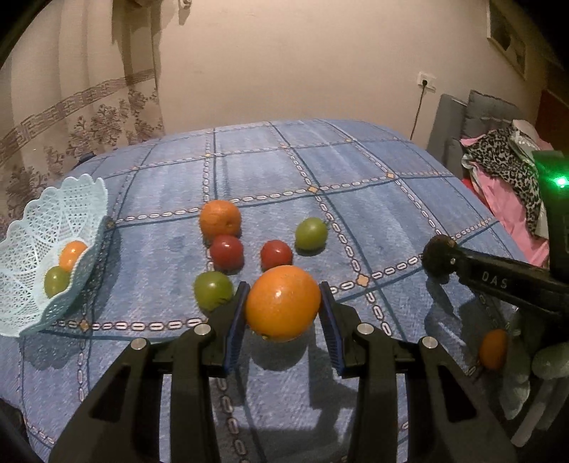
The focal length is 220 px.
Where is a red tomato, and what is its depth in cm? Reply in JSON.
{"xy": [275, 253], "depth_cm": 16.8}
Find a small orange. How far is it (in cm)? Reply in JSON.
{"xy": [283, 301], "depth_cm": 9.6}
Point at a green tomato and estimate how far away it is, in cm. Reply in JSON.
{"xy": [212, 286], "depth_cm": 14.3}
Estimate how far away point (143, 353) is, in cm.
5.6
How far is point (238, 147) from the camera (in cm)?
34.4
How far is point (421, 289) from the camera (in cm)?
16.9
